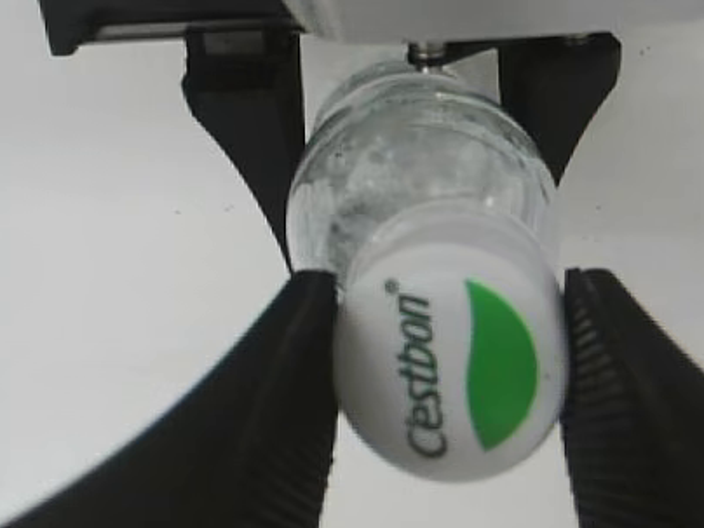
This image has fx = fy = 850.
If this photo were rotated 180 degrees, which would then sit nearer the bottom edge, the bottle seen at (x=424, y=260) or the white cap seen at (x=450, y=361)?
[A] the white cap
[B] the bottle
[B] the bottle
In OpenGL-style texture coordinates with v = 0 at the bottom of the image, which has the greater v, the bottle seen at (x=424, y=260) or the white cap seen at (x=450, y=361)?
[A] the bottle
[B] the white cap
[A] the bottle
